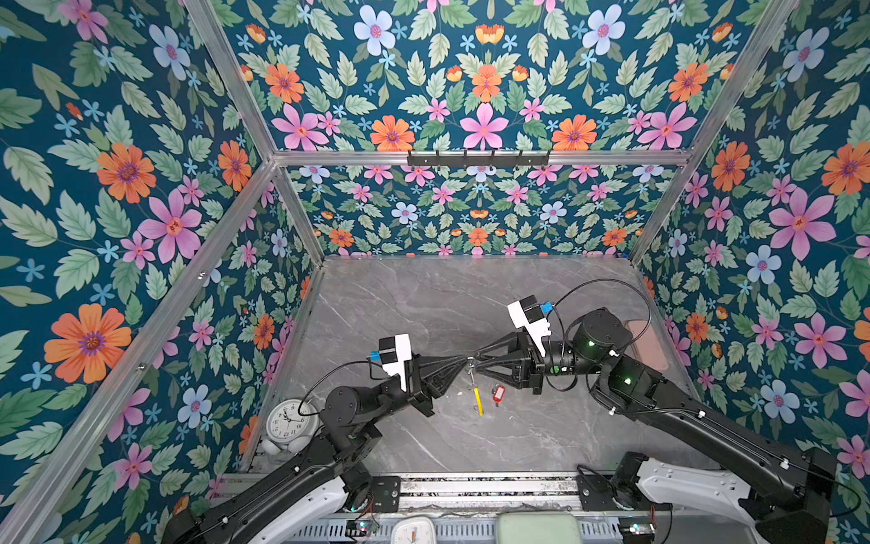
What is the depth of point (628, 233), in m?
1.198
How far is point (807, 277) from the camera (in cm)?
65.7
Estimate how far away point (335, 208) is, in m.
1.102
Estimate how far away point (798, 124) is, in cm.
67.3
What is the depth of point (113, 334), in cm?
54.2
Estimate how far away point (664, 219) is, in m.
1.103
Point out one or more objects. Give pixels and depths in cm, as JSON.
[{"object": "aluminium front rail", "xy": [513, 492], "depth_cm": 76.8}, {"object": "black hook rail", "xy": [465, 160], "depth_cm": 93.4}]
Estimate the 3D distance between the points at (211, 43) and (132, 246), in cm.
48.6
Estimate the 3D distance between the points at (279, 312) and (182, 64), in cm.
64.0
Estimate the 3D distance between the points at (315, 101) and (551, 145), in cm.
63.9
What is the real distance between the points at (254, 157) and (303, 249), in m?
0.357
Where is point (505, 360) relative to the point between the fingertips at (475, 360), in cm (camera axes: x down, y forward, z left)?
-0.7, -3.1, -4.5
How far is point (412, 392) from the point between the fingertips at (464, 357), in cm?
10.1
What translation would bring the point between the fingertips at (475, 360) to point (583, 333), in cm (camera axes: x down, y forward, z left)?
-5.4, -6.7, -15.3
